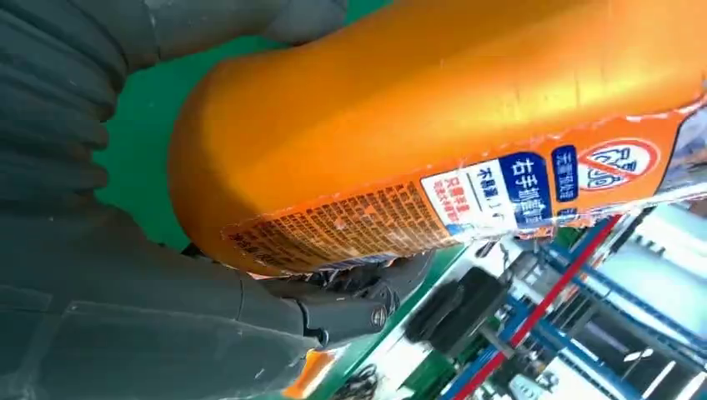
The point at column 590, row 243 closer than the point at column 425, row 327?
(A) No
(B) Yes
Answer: A
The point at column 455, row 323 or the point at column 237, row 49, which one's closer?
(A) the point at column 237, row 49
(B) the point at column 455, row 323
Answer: A
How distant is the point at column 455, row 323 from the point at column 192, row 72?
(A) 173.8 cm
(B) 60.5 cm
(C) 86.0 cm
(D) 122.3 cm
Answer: C
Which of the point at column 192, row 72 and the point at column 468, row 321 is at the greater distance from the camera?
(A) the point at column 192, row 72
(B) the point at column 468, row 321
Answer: B
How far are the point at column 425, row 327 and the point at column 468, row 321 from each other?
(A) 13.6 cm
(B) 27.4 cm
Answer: A
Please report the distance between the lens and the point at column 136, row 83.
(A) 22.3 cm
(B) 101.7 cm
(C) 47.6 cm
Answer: A
